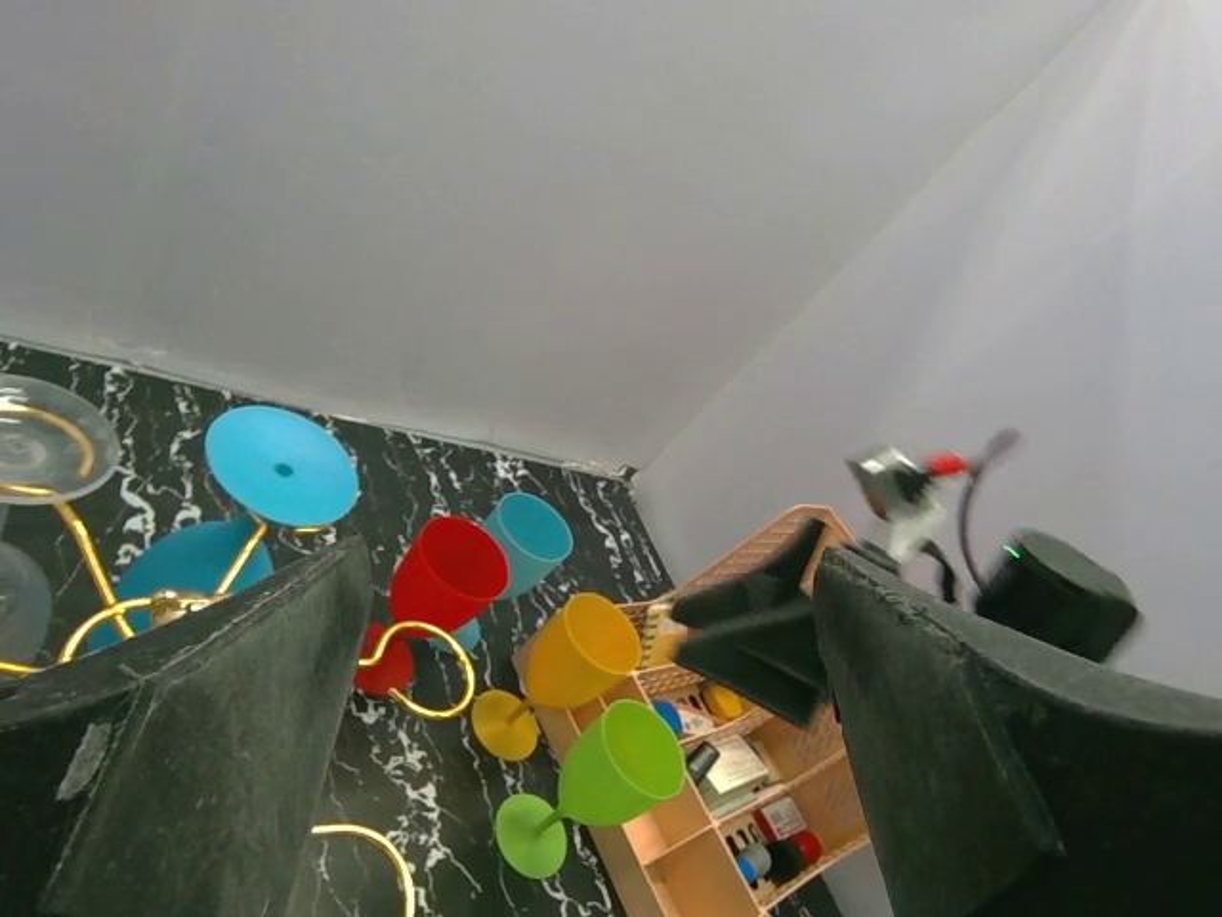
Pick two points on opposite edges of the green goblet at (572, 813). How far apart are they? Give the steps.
Real span ≈ 18.3 cm
Endpoints: (514, 868), (668, 726)
Apparent span = sqrt((668 - 514)^2 + (868 - 726)^2) = 209 px
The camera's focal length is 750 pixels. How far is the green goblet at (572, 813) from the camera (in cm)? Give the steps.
Depth = focal length * real span / apparent span = 750 * 18.3 / 209 = 65.7 cm
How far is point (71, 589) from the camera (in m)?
0.563
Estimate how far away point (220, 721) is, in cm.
9.1
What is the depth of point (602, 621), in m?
0.689
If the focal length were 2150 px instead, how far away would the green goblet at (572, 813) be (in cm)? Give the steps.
Depth = focal length * real span / apparent span = 2150 * 18.3 / 209 = 188.3 cm
